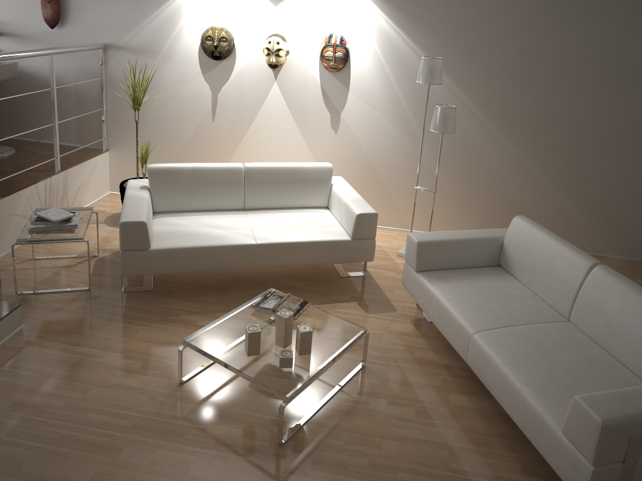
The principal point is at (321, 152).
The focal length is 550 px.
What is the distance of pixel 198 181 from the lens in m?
4.20

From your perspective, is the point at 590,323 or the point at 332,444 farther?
the point at 590,323

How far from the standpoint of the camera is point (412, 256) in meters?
3.56

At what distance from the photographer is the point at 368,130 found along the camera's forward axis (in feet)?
16.4

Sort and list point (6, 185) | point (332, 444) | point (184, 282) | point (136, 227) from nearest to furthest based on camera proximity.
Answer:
point (332, 444), point (136, 227), point (184, 282), point (6, 185)

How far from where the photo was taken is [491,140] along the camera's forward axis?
191 inches

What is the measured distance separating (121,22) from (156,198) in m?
1.98

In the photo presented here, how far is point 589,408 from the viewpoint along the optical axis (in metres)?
2.10

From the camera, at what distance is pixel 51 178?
15.2ft

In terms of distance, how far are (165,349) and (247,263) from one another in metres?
0.81

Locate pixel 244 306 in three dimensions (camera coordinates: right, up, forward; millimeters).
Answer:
(-452, -905, 3228)

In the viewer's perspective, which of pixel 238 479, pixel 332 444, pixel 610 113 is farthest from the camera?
pixel 610 113

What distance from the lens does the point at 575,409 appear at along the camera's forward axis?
7.06 feet

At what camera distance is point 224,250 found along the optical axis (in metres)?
3.72

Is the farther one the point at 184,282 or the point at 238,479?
the point at 184,282

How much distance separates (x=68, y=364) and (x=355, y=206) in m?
2.08

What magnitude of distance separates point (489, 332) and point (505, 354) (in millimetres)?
187

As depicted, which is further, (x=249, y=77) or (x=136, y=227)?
(x=249, y=77)

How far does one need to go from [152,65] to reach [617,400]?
4.49 meters

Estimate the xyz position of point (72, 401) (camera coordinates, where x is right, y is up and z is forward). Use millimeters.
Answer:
(-1238, -1239, 2735)

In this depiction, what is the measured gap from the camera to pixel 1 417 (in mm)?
2601

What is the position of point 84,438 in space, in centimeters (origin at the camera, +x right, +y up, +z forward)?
(-108, -131, 251)

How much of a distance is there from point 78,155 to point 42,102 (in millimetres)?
761
